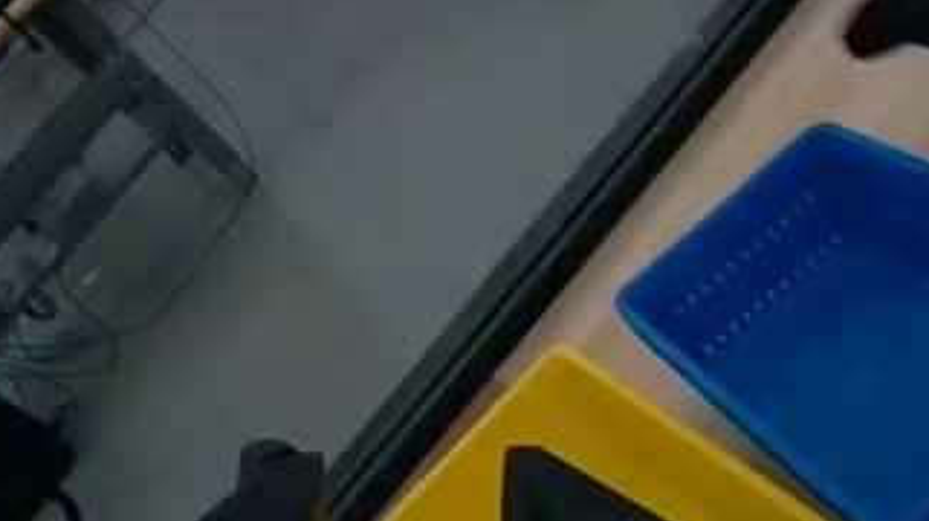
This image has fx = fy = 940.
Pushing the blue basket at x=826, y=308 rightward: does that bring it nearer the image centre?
No
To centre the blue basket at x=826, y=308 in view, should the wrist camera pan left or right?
Right
